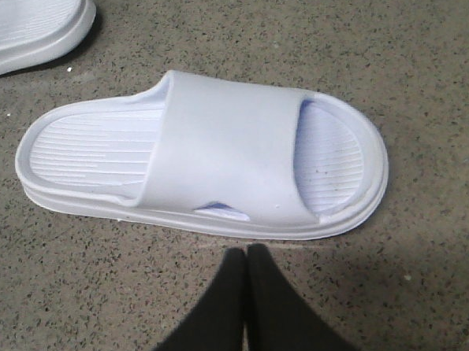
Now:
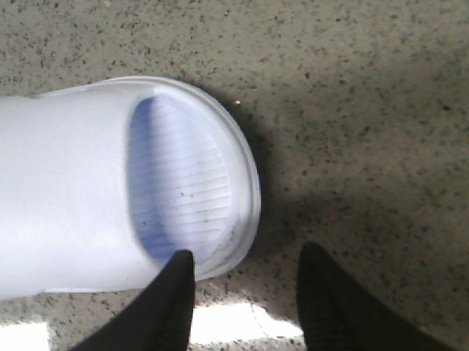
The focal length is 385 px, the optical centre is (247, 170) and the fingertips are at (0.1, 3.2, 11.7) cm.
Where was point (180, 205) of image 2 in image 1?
[314, 179]
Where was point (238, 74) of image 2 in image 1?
[370, 104]
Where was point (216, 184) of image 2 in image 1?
[350, 165]
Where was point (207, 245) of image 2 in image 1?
[334, 206]
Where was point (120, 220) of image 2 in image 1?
[285, 164]
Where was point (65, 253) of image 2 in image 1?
[243, 175]
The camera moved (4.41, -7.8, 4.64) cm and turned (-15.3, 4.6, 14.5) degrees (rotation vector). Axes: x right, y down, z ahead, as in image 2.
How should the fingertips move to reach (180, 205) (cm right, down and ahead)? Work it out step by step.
Same point in image 1: (314, 179)
Lens distortion: small
Without the rotation = (314, 179) rotated by (15.3, -4.6, -14.5) degrees = (271, 62)
Disparity in y = 62 - 205 = -143 px
Pixels from centre = 62 - 170 = -108 px
Depth = (focal length * move down - pixels from centre * move ahead) / disparity = (385 * (-7.8) - (-108) * 4.64) / (-143) = (-3003 - (-501.12)) / (-143) = -2501.88 / (-143) = 17.5 cm
Right of the camera = (x - centre x) * depth / focal length = (180 - 247) * 17.5 / 385 = -3.0 cm
Down from the camera = (y - centre y) * depth / focal length = (205 - 170) * 17.5 / 385 = 1.6 cm
Offset = (right, down, depth) - fingertips = (-3.0, 1.6, 17.5) - (0.1, 3.2, 11.7) = (-3.1, -1.6, 5.8) cm
Would the fingertips close on that exact spot? no
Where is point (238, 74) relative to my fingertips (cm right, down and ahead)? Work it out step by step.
Same point in image 1: (370, 104)
Lens distortion: small
Without the rotation = (370, 104) rotated by (15.3, -4.6, -14.5) degrees = (312, -34)
Disparity in y = -34 - 74 = -108 px
Pixels from centre = -34 - 170 = -204 px
Depth = (focal length * move down - pixels from centre * move ahead) / disparity = (385 * (-7.8) - (-204) * 4.64) / (-108) = (-3003 - (-946.56)) / (-108) = -2056.44 / (-108) = 19.0 cm
Right of the camera = (x - centre x) * depth / focal length = (238 - 247) * 19.0 / 385 = -0.4 cm
Down from the camera = (y - centre y) * depth / focal length = (74 - 170) * 19.0 / 385 = -4.7 cm
Offset = (right, down, depth) - fingertips = (-0.4, -4.7, 19.0) - (0.1, 3.2, 11.7) = (-0.5, -7.9, 7.3) cm
Would the fingertips close on that exact spot? no
